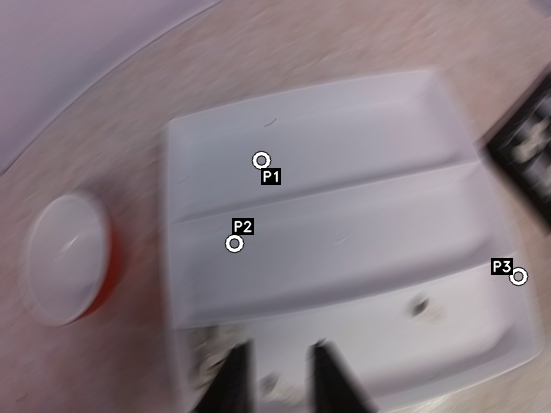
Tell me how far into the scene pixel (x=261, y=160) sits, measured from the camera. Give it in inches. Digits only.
10.8
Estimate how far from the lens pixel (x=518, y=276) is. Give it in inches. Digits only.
6.8
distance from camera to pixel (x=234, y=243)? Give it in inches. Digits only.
9.8
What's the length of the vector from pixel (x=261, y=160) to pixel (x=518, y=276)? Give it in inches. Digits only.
9.4
